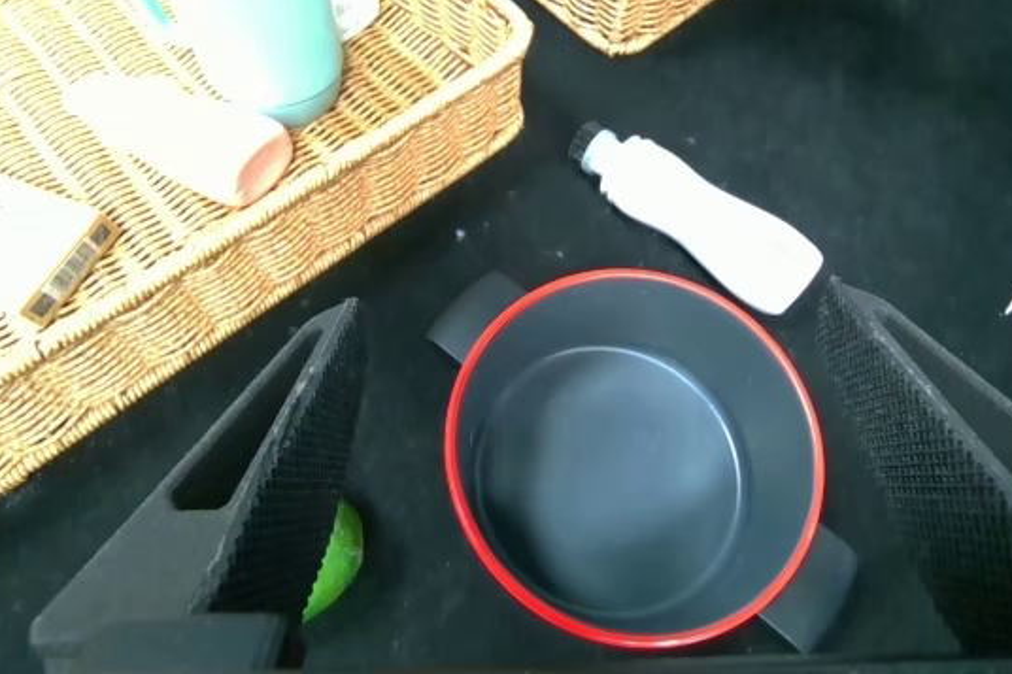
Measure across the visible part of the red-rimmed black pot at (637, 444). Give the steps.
Physical size ≈ 14.3 cm
Opposite edges: (445, 469), (822, 456)
Apparent size = √((822 − 445)² + (469 − 456)²) = 377 px
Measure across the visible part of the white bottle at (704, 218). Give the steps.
Physical size ≈ 15.0 cm
Opposite edges: (580, 130), (803, 289)
Apparent size = √((803 − 580)² + (289 − 130)²) = 274 px
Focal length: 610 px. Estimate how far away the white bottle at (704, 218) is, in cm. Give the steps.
Depth = focal length × physical size ÷ apparent size = 610 × 15.0 ÷ 274 = 33.4 cm
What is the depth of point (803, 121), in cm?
39.8
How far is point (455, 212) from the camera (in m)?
0.350
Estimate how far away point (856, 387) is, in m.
0.108
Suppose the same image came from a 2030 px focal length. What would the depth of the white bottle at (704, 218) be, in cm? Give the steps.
Depth = focal length × physical size ÷ apparent size = 2030 × 15.0 ÷ 274 = 111.1 cm
